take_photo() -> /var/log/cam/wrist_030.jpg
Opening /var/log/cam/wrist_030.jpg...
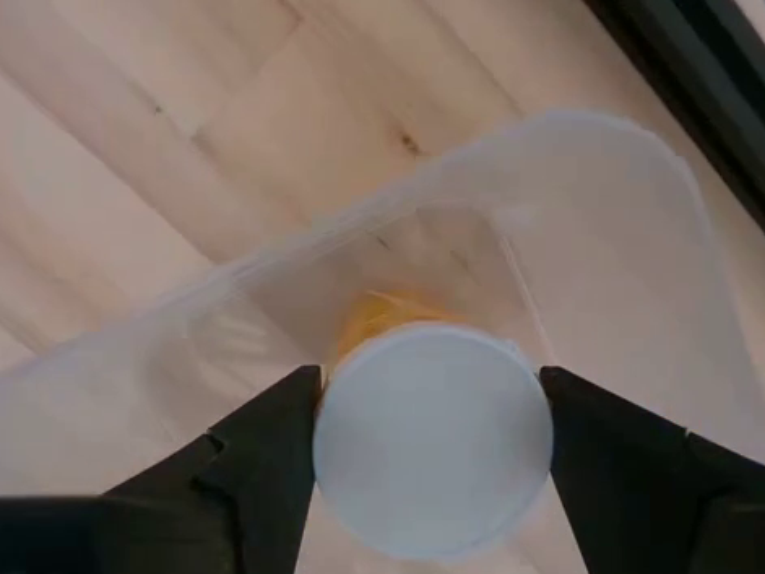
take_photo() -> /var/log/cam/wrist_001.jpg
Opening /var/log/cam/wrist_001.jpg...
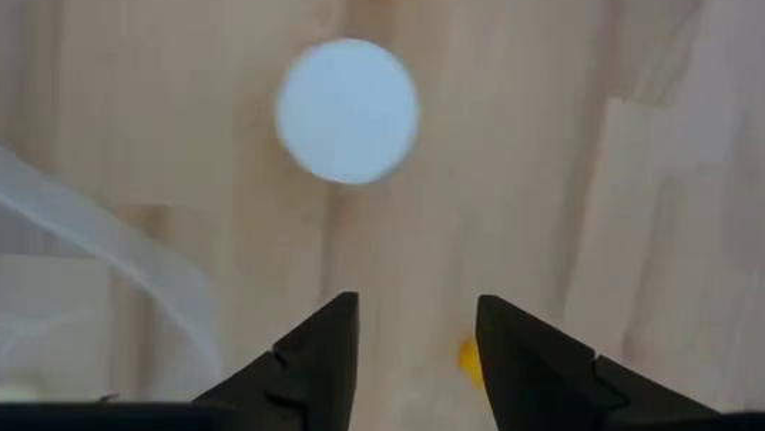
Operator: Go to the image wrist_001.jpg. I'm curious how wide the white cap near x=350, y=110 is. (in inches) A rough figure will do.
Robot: roughly 2 inches
